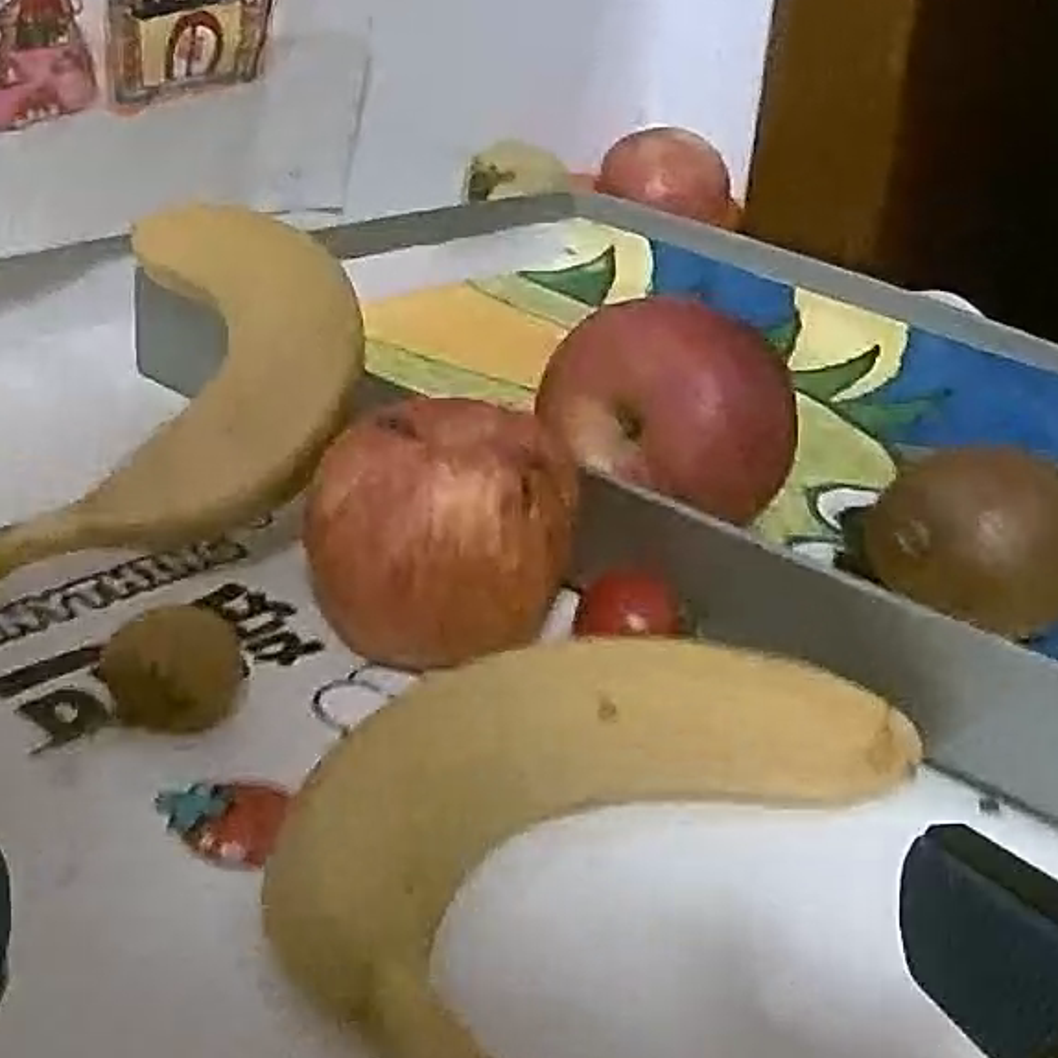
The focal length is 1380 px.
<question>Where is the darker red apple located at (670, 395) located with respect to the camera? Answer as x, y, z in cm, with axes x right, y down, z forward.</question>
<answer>(5.3, -2.7, 33.6)</answer>
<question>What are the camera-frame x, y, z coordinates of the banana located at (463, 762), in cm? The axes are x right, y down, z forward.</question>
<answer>(0.2, 4.7, 25.2)</answer>
